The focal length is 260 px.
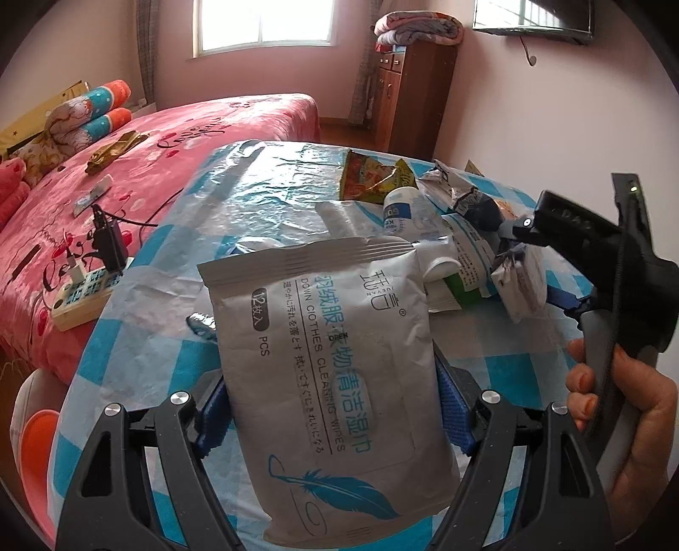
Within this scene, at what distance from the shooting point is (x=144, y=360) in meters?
0.140

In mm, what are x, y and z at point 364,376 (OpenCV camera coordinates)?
(10, 35, 87)

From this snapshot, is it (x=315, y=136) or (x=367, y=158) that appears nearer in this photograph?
(x=367, y=158)

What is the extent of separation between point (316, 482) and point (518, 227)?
0.201m

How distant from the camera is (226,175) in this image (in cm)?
29.3

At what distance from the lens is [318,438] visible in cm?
7.7

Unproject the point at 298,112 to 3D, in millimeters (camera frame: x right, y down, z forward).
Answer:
(-175, -771, 1032)

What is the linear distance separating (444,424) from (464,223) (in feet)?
0.683

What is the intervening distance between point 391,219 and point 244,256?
150mm

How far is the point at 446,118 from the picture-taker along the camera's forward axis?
1.249 metres

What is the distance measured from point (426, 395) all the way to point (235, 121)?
1.059 m

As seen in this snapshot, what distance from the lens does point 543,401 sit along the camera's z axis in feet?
0.480

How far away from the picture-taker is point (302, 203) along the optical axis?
0.907 ft

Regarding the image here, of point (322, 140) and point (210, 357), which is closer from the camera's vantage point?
point (210, 357)

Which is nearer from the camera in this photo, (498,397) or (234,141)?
(498,397)

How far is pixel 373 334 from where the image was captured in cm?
9.3

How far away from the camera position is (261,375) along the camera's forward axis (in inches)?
3.40

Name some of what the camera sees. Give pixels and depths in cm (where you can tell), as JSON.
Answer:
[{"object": "round table", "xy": [272, 199], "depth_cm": 27.6}, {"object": "white bottle", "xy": [403, 208], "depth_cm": 22.1}, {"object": "power strip", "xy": [81, 297]}, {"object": "pink bed", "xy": [170, 140], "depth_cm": 71.6}]
